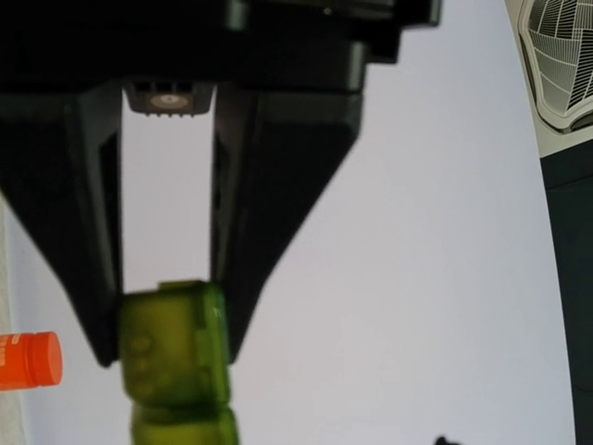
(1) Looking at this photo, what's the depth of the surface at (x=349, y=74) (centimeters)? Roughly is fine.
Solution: Looks like 8 centimeters.
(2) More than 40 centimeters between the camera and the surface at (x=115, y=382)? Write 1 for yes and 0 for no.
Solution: 1
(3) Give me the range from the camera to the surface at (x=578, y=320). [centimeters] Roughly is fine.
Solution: The depth is 230 centimeters.
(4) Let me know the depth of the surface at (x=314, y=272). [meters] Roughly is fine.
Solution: Its depth is about 0.72 meters.
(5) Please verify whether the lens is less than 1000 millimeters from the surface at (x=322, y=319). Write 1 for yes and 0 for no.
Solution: 1
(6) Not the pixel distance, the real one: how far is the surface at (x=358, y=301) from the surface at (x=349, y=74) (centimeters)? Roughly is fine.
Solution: 67 centimeters
